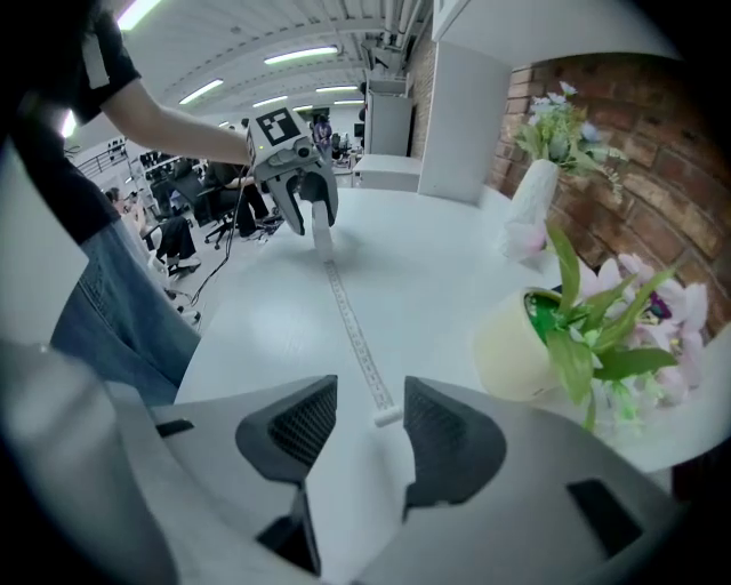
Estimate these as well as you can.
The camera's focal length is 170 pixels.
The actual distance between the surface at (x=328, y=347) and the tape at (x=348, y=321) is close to 4 centimeters.
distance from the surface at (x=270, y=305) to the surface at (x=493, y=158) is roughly 74 centimeters
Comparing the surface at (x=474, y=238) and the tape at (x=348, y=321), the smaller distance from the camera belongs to the tape at (x=348, y=321).
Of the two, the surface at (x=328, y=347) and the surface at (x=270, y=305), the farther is the surface at (x=270, y=305).
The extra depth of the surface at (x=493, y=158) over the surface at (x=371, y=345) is 23 centimeters.
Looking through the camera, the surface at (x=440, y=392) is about 8 centimeters away.
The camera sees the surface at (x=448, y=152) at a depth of 43 centimeters.
